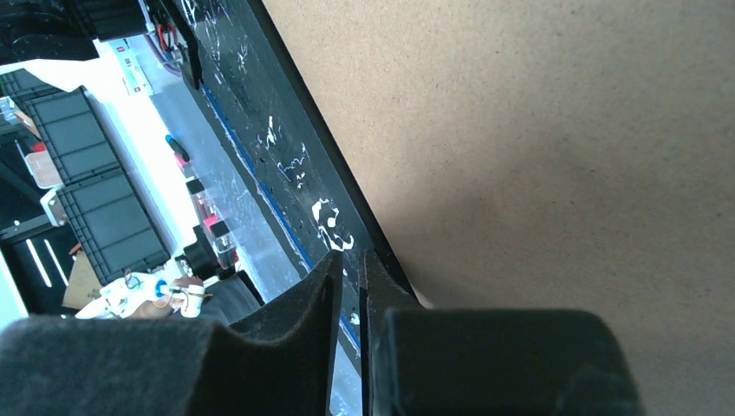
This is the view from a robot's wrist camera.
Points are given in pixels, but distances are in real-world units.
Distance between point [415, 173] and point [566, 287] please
about 5.1cm
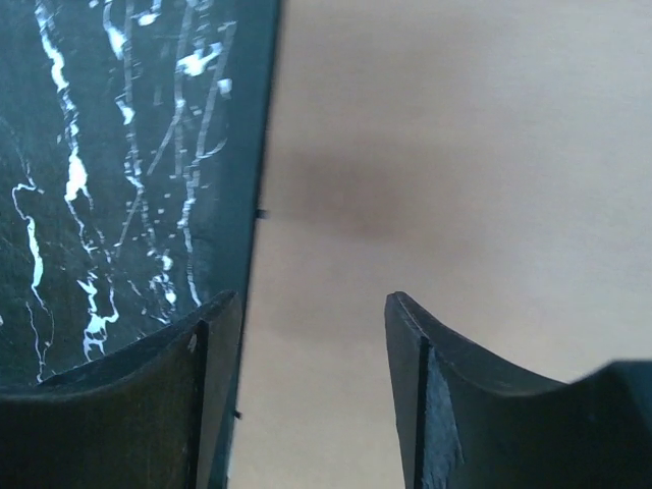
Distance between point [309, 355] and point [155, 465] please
about 17.7cm
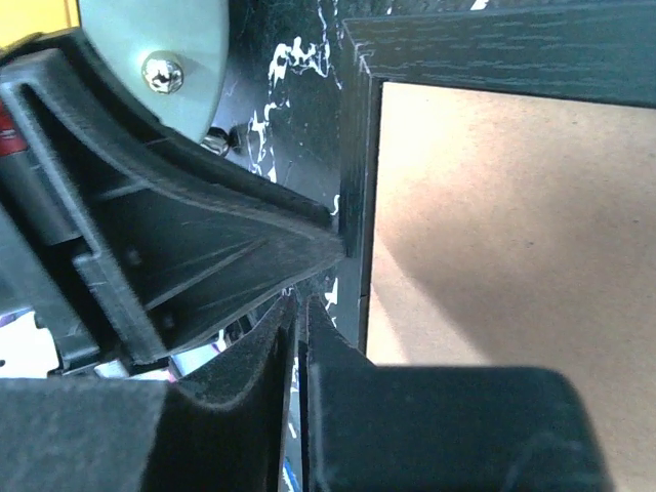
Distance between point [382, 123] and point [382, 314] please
about 7.4cm
